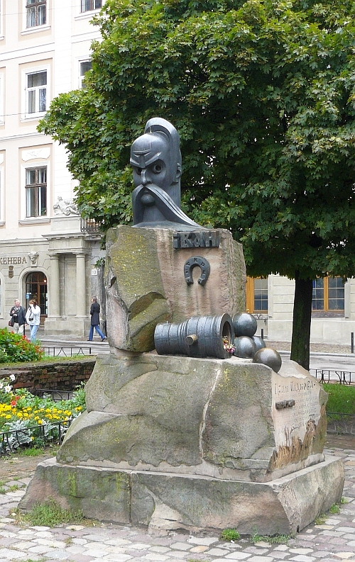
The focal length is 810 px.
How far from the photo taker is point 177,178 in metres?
7.84

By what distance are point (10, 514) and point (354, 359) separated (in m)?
17.1

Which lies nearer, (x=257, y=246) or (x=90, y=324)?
(x=257, y=246)

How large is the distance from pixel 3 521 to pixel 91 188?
22.5ft

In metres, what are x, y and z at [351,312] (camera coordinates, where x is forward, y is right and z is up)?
(27.17, 5.87, -1.08)

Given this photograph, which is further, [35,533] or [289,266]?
[289,266]

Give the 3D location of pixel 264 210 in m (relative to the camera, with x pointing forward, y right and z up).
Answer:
(11.16, 1.20, 0.98)

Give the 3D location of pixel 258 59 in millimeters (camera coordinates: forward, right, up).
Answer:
(10852, 1083, 2977)

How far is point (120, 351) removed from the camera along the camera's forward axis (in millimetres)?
7062

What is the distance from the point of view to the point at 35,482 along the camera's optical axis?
6980 mm

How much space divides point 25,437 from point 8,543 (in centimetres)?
376

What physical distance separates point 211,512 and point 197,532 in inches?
8.0

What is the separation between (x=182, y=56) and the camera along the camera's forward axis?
36.7 feet

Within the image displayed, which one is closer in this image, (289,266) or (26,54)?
(289,266)

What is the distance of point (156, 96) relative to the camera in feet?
37.2

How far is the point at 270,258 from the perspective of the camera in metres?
11.8

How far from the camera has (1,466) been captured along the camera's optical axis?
8984mm

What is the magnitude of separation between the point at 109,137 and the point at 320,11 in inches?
144

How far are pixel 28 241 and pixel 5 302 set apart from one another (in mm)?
3091

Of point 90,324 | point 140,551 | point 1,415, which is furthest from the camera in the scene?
point 90,324

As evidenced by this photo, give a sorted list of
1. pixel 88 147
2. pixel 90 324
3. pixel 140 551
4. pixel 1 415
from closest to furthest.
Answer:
pixel 140 551 < pixel 1 415 < pixel 88 147 < pixel 90 324

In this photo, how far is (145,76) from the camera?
11422 millimetres

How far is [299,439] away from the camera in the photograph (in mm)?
6781
